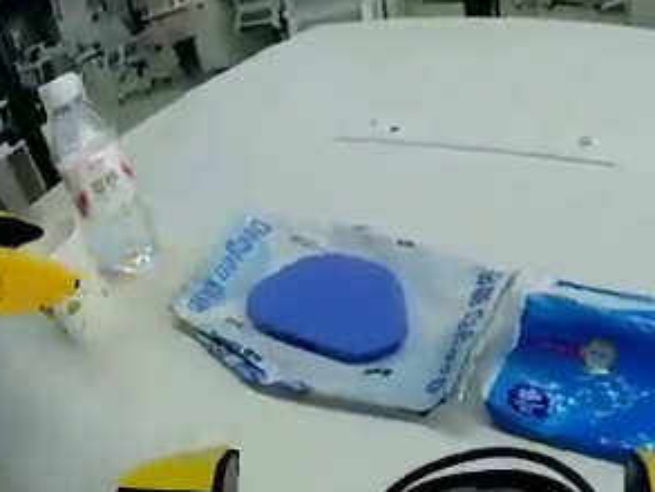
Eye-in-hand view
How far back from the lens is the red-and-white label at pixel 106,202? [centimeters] about 35.6 centimeters
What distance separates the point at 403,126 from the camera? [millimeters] about 496 millimeters
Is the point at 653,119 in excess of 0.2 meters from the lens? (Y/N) Y
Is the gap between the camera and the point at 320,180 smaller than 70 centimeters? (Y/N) Y
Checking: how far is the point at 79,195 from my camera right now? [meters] about 0.346 meters
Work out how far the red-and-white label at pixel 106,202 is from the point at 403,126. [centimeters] about 31.4 centimeters
